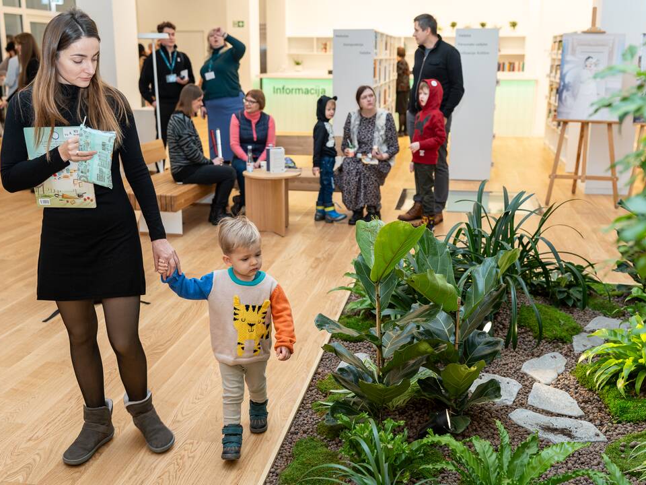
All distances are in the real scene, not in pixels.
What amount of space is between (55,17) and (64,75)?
0.18 metres

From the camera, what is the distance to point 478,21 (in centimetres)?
1435

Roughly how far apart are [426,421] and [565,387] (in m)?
0.76

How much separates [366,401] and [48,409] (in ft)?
4.62

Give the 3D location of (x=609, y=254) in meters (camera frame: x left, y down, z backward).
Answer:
(-2.18, 0.09, -5.30)

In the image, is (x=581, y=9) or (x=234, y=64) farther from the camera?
(x=581, y=9)

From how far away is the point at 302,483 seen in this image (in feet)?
7.77

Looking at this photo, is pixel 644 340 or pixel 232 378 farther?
pixel 644 340

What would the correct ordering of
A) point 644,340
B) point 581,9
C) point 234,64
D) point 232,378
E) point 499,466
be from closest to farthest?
point 499,466, point 232,378, point 644,340, point 234,64, point 581,9

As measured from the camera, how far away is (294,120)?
1317 centimetres

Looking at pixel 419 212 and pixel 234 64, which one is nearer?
pixel 419 212

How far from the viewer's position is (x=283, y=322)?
8.17ft

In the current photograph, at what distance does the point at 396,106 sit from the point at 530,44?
3.37 metres

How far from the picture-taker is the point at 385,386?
254cm

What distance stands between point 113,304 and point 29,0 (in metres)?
11.5

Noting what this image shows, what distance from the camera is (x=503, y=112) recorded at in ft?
44.0

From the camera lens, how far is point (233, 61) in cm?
733

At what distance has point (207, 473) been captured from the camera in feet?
8.30

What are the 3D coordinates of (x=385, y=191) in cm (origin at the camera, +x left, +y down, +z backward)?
(-71, -57, -779)

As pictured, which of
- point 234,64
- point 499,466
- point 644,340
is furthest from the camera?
point 234,64

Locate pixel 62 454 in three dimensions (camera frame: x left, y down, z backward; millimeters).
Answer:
(998, 812, -2639)

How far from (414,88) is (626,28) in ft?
8.81

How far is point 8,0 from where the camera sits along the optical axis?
11626mm
